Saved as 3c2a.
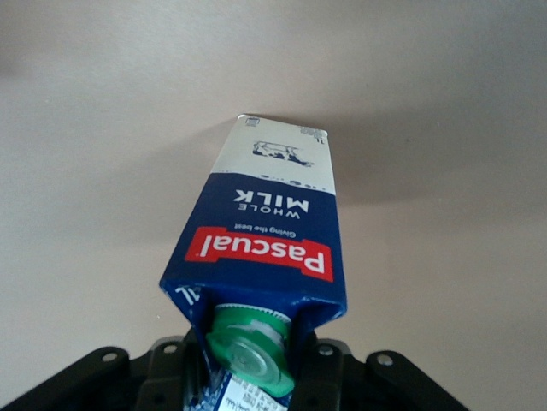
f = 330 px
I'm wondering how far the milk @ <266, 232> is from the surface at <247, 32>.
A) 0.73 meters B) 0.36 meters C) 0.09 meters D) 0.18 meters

D

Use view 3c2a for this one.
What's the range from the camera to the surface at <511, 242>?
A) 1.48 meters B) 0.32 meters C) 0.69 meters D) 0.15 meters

B

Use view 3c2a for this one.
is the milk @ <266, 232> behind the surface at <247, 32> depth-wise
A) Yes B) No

B

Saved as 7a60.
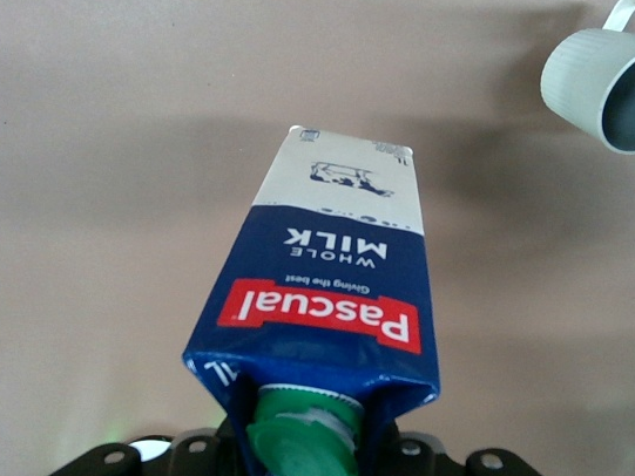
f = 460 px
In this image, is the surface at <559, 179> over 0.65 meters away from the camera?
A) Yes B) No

B

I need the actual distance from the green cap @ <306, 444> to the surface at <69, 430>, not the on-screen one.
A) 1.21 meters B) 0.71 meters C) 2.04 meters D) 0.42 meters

B

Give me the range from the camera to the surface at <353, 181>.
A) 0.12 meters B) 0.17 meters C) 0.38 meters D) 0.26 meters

B

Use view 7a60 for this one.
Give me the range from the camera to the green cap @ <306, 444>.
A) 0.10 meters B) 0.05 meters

A

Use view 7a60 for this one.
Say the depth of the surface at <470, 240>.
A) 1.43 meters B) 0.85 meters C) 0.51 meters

C

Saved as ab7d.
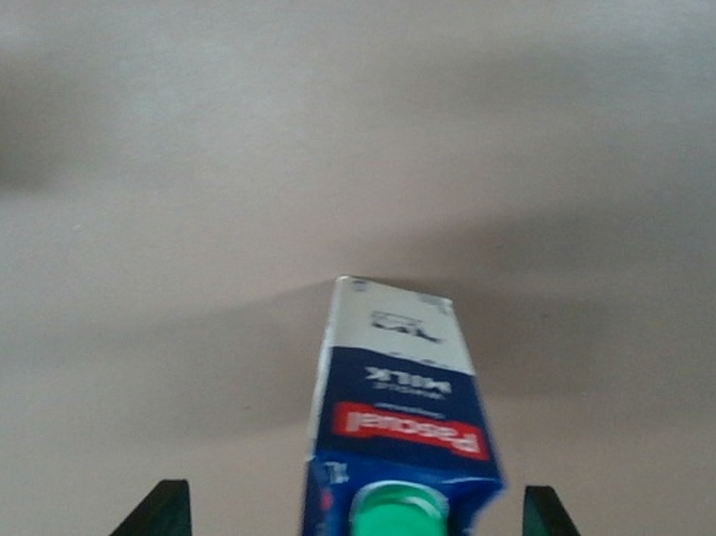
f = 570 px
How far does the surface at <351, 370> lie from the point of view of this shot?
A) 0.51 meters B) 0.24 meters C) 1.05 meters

B

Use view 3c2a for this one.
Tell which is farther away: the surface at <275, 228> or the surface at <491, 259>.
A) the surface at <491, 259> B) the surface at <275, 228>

A

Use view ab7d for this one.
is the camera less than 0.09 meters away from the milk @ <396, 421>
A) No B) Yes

A

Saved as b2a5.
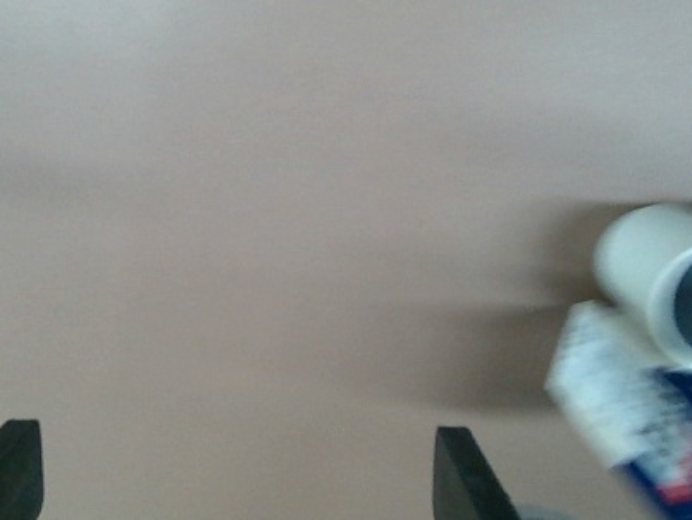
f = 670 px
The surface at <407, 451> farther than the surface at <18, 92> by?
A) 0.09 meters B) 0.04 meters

A

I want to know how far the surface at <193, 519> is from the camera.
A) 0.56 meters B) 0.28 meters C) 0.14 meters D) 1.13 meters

A

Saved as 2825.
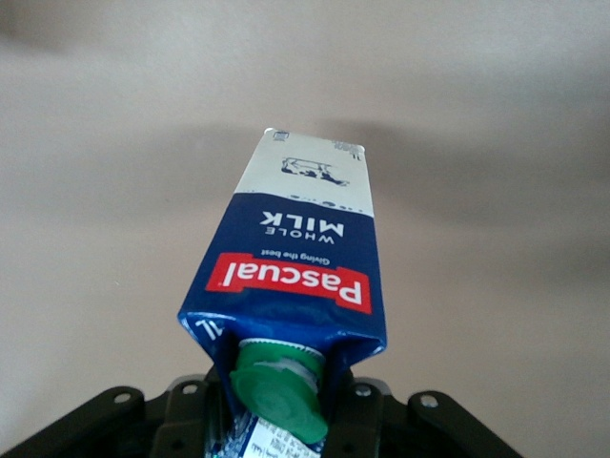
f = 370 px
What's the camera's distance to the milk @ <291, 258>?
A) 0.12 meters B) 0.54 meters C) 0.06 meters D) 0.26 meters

A

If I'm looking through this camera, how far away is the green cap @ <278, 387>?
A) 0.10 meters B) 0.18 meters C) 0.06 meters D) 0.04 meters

A

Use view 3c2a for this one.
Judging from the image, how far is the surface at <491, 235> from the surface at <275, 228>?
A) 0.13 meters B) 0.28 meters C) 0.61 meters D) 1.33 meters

B

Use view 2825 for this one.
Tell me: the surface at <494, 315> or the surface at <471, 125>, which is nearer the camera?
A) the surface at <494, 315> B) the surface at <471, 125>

B

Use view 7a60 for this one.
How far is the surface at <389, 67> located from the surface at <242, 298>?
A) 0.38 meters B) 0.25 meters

A

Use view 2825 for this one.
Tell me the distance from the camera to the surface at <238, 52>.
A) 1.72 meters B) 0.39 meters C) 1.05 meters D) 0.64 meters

B

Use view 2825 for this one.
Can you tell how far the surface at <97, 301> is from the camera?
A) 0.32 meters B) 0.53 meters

B

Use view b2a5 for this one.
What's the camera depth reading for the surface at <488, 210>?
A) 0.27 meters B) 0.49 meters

B

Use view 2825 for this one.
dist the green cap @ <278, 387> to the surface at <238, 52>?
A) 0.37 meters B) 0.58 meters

A

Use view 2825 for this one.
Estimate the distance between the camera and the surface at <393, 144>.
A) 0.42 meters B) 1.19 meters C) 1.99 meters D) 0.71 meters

A

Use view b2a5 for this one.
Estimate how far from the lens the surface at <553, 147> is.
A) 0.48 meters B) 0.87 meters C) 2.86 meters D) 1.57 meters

A

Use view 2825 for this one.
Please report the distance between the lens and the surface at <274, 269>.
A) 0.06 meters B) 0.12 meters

B

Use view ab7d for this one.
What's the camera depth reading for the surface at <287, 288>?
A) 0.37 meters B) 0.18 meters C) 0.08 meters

A

